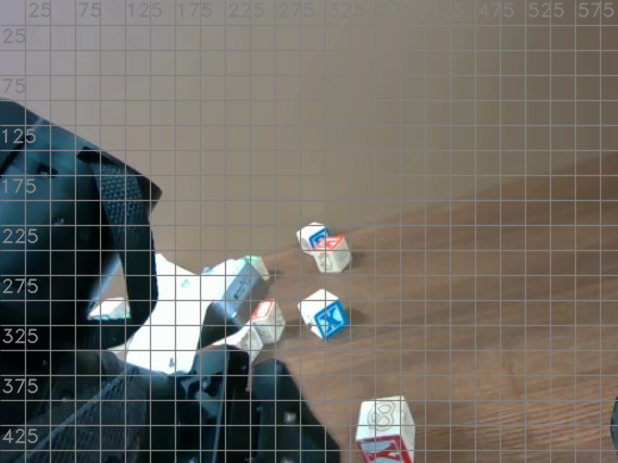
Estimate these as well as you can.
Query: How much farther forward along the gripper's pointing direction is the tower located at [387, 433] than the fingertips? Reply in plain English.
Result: 134 millimeters from the fingertips.
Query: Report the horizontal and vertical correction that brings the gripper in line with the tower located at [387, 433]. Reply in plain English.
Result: Translate 4 millimeters to the right and 160 millimeters down.
